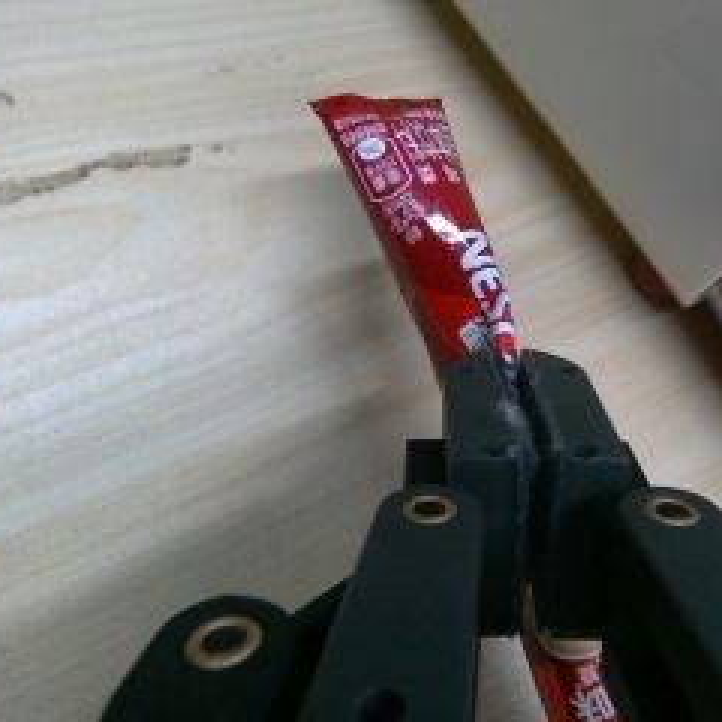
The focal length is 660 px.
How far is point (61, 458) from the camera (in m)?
0.114
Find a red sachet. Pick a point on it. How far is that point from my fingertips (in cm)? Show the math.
Where the fingertips would meet: pixel (507, 404), depth ≈ 11.4 cm
Red sachet: pixel (392, 133), depth ≈ 10.9 cm
Ahead = object depth - fingertip depth = 10.9 - 11.4 = -0.5 cm
Right of the fingertips ≈ -1.9 cm
Down from the fingertips ≈ -4.5 cm
Distance = sqrt(ahead^2 + right^2 + down^2) = sqrt((-0.5)^2 + (-1.9)^2 + (-4.5)^2) = 4.9 cm
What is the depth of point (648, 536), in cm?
6.7
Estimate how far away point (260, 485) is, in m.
0.122
